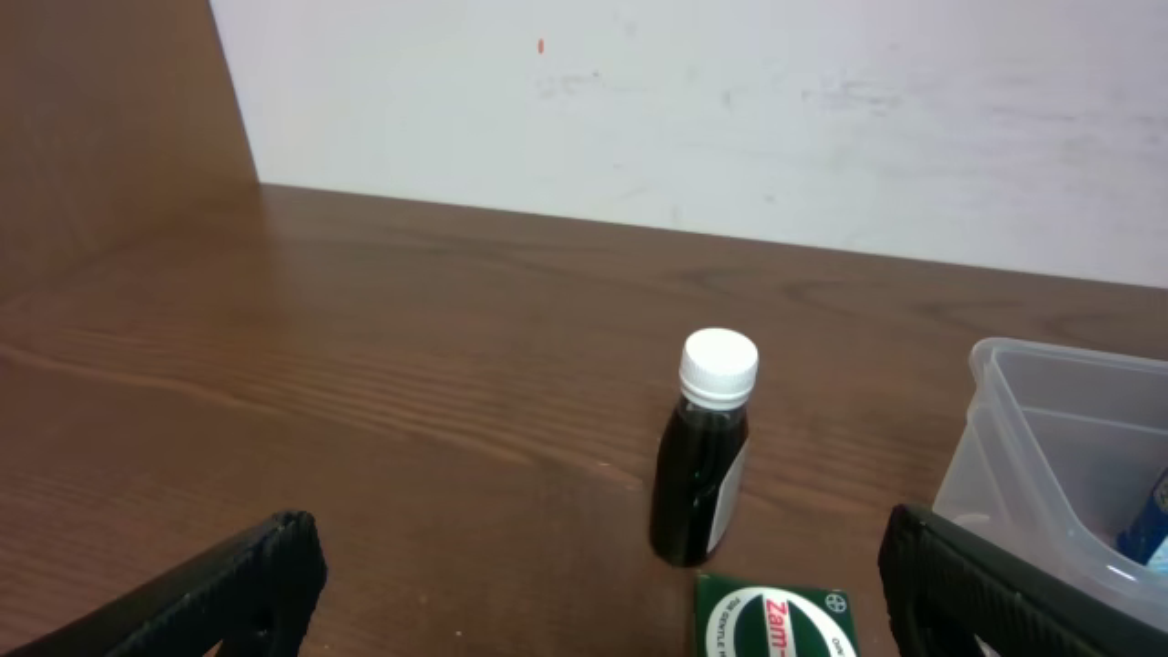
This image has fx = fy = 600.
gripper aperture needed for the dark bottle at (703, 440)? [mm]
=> 34 mm
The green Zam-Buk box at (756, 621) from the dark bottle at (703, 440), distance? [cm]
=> 7.1 cm
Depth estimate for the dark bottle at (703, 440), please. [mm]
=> 243 mm
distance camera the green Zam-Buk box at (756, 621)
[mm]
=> 228 mm
